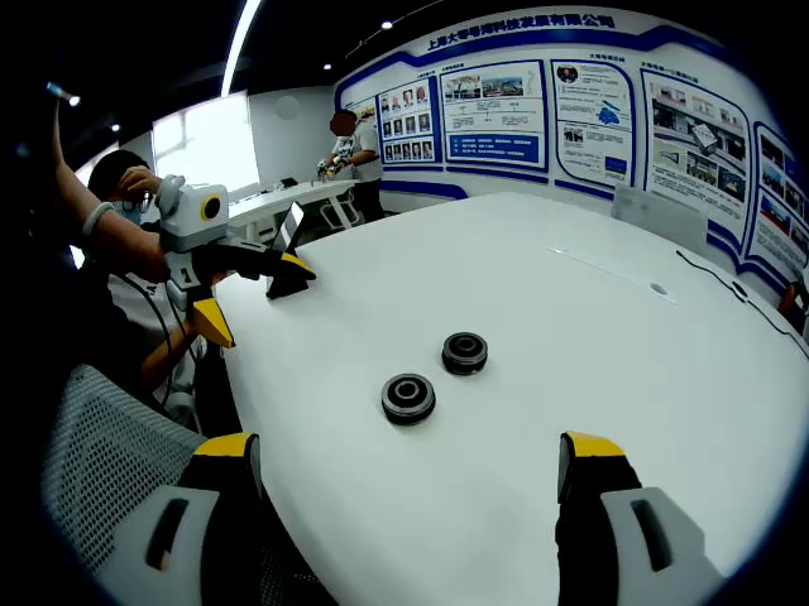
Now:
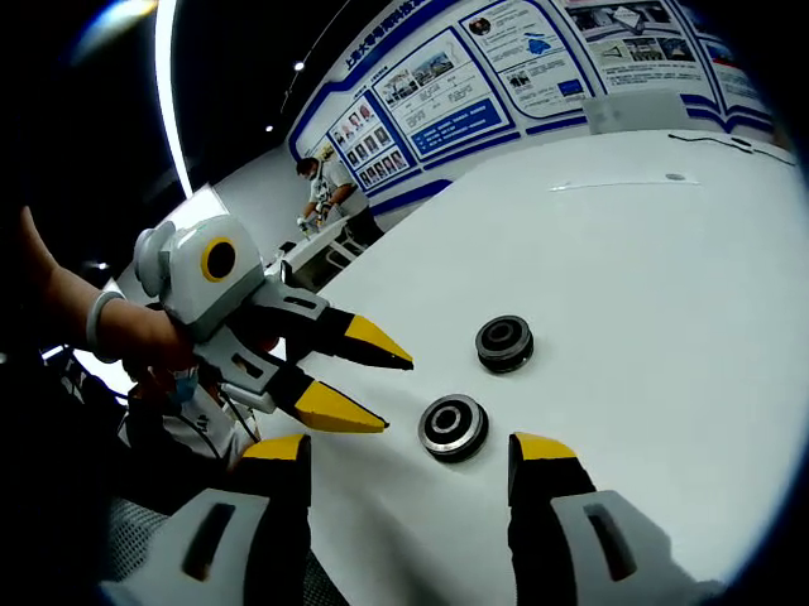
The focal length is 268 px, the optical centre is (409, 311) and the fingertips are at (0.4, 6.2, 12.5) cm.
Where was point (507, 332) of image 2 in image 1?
[471, 346]
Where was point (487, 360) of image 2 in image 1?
[447, 359]
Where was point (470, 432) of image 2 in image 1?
[421, 406]
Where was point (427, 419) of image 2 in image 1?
[392, 384]
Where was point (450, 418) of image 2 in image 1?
[410, 390]
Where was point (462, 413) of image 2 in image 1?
[420, 390]
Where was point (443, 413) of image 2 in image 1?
[406, 384]
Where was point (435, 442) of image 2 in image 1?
[392, 402]
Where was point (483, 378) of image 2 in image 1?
[440, 371]
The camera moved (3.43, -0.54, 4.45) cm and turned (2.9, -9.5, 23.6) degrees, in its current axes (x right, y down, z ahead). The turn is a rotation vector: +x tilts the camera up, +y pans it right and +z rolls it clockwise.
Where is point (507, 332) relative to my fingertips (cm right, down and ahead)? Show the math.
Same point in image 1: (471, 346)
Lens distortion: too large to triangulate
Depth ~ 18.2 cm
Right of the camera ~ 7.0 cm
Down from the camera ~ 1.5 cm
Offset = (right, down, depth) - fingertips = (7.0, 1.5, 18.2) - (0.4, 6.2, 12.5) = (6.6, -4.7, 5.7) cm
Would closing now pinch that exact spot? no
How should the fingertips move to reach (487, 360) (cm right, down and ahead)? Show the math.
Same point in image 1: (447, 359)
Lens distortion: small
With the camera's turn undone = (447, 359) rotated by (-2.9, 9.5, -23.6) degrees = (513, 346)
Shift in x = 513 - 487 = 26 px
Pixels from centre = 513 - 409 = 104 px
Depth = (focal length * move right - pixels from centre * move ahead) / shift = (268 * 3.43 - 104 * 4.45) / 26 = (919.24 - 462.8) / 26 = 456.44 / 26 = 17.6 cm
Right of the camera ~ 5.3 cm
Down from the camera ~ 3.3 cm
Offset = (right, down, depth) - fingertips = (5.3, 3.3, 17.6) - (0.4, 6.2, 12.5) = (4.9, -2.9, 5.1) cm
Would closing now pinch that exact spot? no
